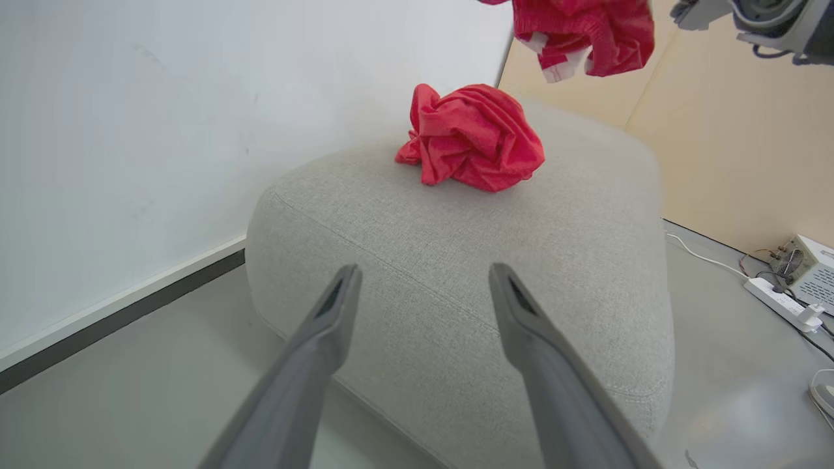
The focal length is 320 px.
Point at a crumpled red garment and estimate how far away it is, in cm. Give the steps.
Pixel: (472, 137)
Endpoints: (467, 184), (478, 84)
Span in the image = √((478 - 467)² + (184 - 84)²) = 101 px
Physical span ≈ 12.9 cm
Distance from the camera = focal length × physical span / span in the image = 320 × 12.9 / 101 = 40.9 cm
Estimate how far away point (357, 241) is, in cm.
36.2
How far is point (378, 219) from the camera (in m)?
0.376
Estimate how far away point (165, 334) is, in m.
0.561
